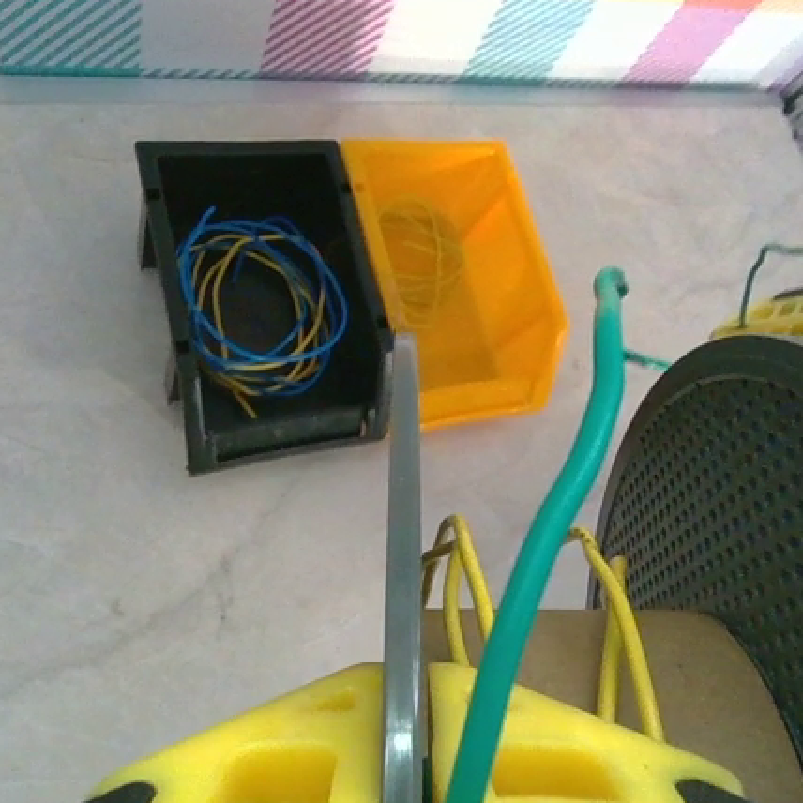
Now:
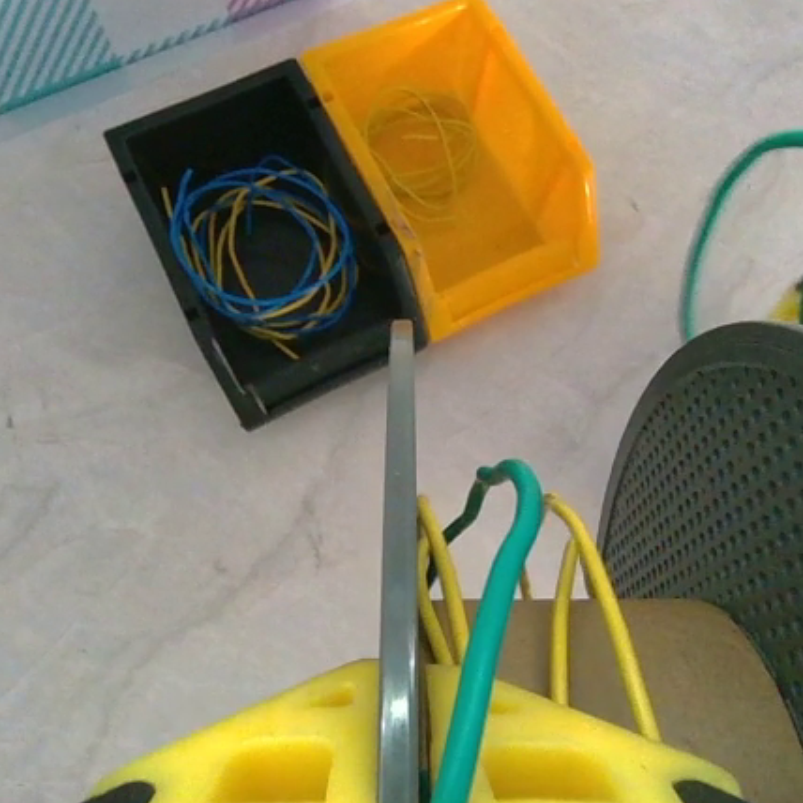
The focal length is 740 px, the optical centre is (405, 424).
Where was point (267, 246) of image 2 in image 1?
[247, 298]
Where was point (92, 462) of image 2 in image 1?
[5, 463]
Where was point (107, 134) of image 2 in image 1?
[139, 144]
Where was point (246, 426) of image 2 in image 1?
[191, 470]
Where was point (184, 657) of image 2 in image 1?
[52, 699]
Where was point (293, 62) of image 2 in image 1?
[334, 145]
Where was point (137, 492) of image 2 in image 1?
[47, 507]
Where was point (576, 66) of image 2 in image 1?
[552, 230]
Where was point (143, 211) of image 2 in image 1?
[158, 230]
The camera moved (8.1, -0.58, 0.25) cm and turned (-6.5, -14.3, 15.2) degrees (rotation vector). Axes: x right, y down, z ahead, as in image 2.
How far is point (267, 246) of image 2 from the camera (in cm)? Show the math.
In image 1: (247, 298)
Lens distortion: small
Without the rotation = (247, 298) rotated by (6.5, 14.3, -15.2) degrees = (392, 237)
Disparity in x = 392 - 267 = 125 px
Pixels from centre = 392 - 405 = -13 px
Depth = (focal length * move right - pixels from centre * move ahead) / disparity = (740 * 8.1 - (-13) * 0.25) / 125 = (5994 - (-3.25)) / 125 = 5997.25 / 125 = 48.0 cm
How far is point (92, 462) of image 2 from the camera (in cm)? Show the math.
In image 1: (5, 463)
Lens distortion: small
Without the rotation = (5, 463) rotated by (6.5, 14.3, -15.2) degrees = (230, 450)
Disparity in x = 230 - 92 = 138 px
Pixels from centre = 230 - 405 = -175 px
Depth = (focal length * move right - pixels from centre * move ahead) / disparity = (740 * 8.1 - (-175) * 0.25) / 138 = (5994 - (-43.75)) / 138 = 6037.75 / 138 = 43.8 cm
